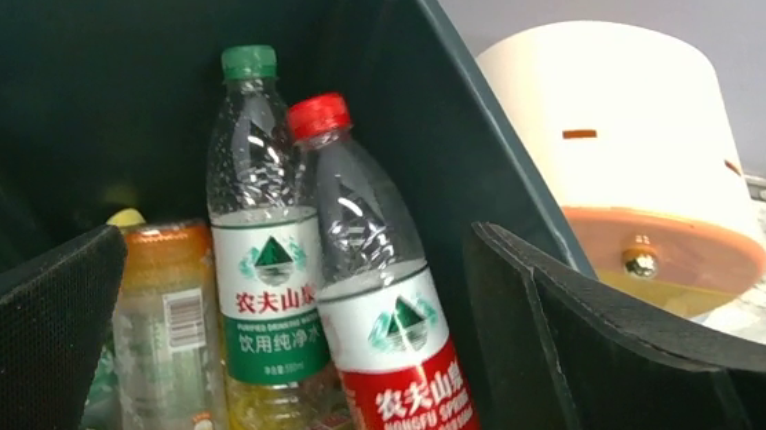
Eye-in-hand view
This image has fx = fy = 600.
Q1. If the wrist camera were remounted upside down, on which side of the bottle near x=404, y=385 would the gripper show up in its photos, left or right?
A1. right

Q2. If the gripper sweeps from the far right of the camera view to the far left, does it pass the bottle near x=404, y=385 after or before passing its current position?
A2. before

